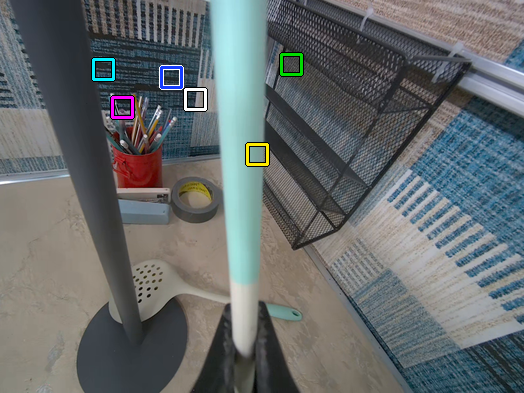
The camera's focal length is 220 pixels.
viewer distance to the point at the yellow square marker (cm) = 5
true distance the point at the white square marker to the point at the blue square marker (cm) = 8
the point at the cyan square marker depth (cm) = 42
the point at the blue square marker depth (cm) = 50
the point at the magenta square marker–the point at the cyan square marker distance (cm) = 8
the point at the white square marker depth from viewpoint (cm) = 57
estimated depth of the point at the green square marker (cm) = 52
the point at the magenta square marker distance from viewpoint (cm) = 49
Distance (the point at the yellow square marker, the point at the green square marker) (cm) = 55
